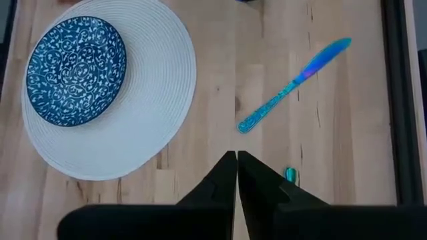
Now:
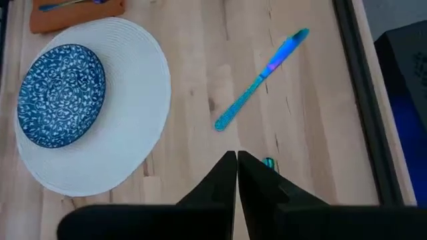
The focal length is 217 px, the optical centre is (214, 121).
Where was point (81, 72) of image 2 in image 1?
[99, 48]
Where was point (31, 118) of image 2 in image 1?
[40, 90]
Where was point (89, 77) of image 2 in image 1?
[107, 55]
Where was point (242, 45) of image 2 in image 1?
[278, 45]
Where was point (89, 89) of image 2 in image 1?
[106, 68]
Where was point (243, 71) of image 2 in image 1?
[276, 74]
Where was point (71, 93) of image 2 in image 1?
[86, 69]
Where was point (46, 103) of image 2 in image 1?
[58, 76]
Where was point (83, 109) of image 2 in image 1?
[97, 89]
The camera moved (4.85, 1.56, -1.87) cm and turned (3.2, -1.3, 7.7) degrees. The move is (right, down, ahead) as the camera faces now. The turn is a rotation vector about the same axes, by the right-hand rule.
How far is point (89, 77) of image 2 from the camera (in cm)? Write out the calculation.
Match in image 1: (107, 55)
Lens distortion: small
Without the rotation = (107, 55) rotated by (-3.2, 1.3, -7.7) degrees = (108, 83)
Disparity in x = 108 − 89 = 19 px
Pixels from centre = 108 − 214 = -106 px
Depth = (focal length × move right − pixels from centre × move ahead) ÷ disparity = (217 × 4.85 − (-106) × (-1.87)) ÷ 19 = (1052.45 − 198.22) ÷ 19 = 854.23 ÷ 19 = 45.0 cm
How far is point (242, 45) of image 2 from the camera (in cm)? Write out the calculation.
Match in image 1: (278, 45)
Lens distortion: small
Without the rotation = (278, 45) rotated by (-3.2, 1.3, -7.7) degrees = (272, 50)
Disparity in x = 272 − 242 = 30 px
Pixels from centre = 272 − 214 = 58 px
Depth = (focal length × move right − pixels from centre × move ahead) ÷ disparity = (217 × 4.85 − 58 × (-1.87)) ÷ 30 = (1052.45 − (-108.46)) ÷ 30 = 1160.91 ÷ 30 = 38.7 cm
